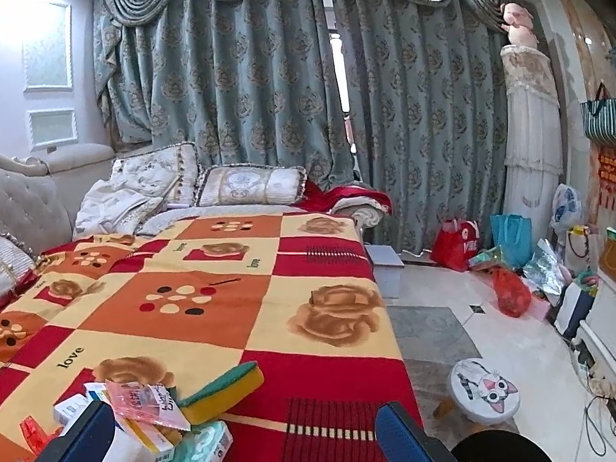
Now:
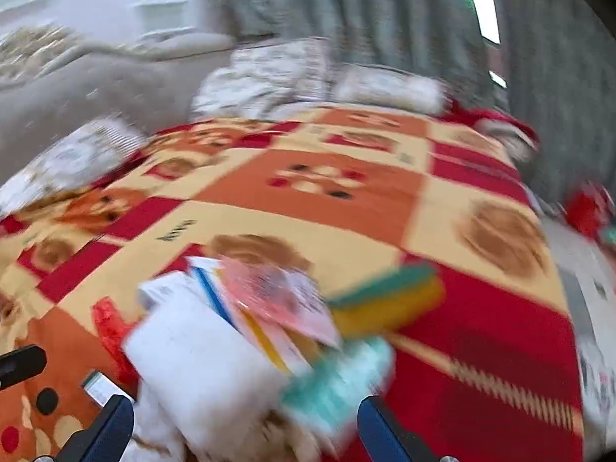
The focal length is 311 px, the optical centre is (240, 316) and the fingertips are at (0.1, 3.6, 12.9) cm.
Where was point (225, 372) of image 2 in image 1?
[120, 455]
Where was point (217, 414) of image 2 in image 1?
out of view
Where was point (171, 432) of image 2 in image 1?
out of view
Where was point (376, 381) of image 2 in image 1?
[218, 447]
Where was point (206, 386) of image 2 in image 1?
out of view
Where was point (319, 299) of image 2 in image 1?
[174, 403]
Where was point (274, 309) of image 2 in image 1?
[143, 413]
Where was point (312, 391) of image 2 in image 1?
[176, 460]
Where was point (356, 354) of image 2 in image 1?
[203, 433]
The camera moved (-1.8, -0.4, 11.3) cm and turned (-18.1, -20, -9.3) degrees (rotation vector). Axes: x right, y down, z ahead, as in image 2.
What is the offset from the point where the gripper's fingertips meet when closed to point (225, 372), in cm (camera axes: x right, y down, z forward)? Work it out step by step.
Match in image 1: (120, 455)
Lens distortion: too large to triangulate
Depth ≈ 14.5 cm
Right of the camera = (x − centre x) × depth ÷ focal length = (225 − 240) × 14.5 ÷ 311 = -0.7 cm
Down from the camera = (y − centre y) × depth ÷ focal length = (372 − 316) × 14.5 ÷ 311 = 2.6 cm
From the fingertips = (right, down, depth) − fingertips = (-0.7, 2.6, 14.5) − (0.1, 3.6, 12.9) = (-0.8, -1.0, 1.6) cm
Would the fingertips close on that exact spot? no
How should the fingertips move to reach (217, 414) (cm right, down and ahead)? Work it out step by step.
Match in image 1: out of view, so can't triangulate
Depth ≈ 13.8 cm
Right of the camera ≈ -1.0 cm
Down from the camera ≈ 4.5 cm
From the fingertips = (right, down, depth) − fingertips = (-1.0, 4.5, 13.8) − (0.1, 3.6, 12.9) = (-1.1, 0.9, 0.9) cm
Would the fingertips close on that exact spot? maybe
